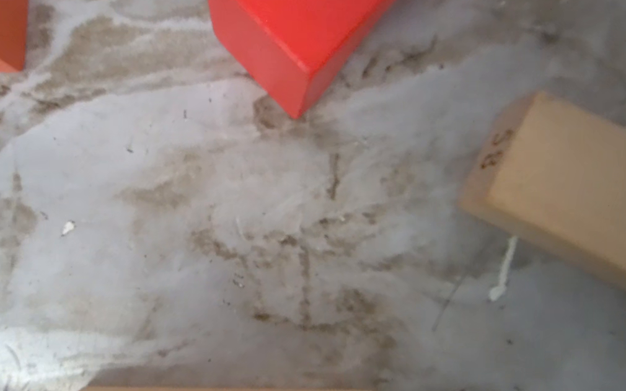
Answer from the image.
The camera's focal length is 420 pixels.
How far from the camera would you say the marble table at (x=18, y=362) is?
About 3.7 inches from the camera.
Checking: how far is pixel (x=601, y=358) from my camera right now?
It's roughly 4.5 inches from the lens.
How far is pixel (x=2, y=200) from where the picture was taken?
That's 3.8 inches.
